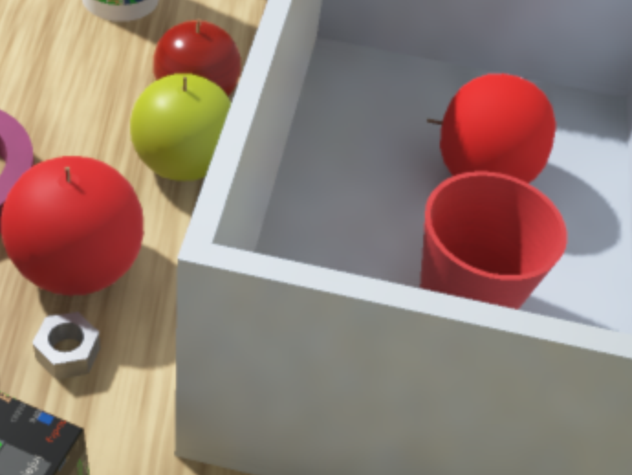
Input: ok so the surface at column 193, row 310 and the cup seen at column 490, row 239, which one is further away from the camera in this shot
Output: the cup seen at column 490, row 239
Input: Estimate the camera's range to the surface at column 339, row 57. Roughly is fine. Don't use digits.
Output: twenty-nine inches
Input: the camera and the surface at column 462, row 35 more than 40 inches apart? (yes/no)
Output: no
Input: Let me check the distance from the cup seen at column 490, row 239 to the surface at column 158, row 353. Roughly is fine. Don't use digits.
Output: eight inches
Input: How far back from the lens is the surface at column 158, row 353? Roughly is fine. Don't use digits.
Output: twenty-two inches
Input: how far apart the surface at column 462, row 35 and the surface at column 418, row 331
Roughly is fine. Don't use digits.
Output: fifteen inches
